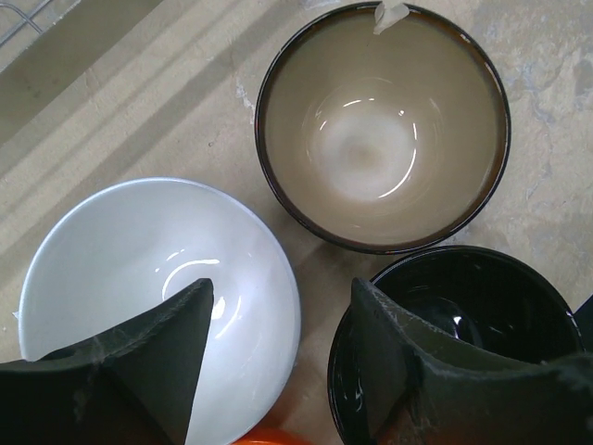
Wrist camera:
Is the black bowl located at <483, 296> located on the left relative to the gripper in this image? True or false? False.
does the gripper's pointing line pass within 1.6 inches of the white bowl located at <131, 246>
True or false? False.
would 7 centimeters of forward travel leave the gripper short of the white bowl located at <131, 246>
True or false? False.
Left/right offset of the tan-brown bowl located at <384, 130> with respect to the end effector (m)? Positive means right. 0.06
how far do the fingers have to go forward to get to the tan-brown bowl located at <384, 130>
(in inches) 4
